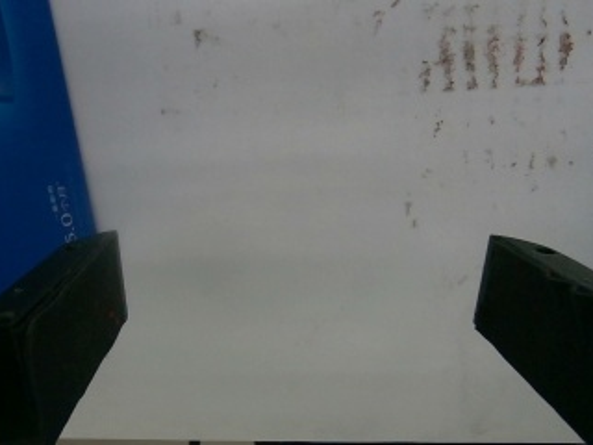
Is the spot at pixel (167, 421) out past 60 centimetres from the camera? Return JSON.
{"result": false}
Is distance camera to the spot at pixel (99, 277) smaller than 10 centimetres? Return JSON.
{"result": true}
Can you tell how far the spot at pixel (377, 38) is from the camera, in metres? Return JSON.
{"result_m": 0.206}
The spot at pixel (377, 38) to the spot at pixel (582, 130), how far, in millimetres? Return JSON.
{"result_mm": 117}
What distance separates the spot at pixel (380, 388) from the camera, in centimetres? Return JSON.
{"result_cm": 26.5}
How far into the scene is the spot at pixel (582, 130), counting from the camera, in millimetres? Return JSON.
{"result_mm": 221}
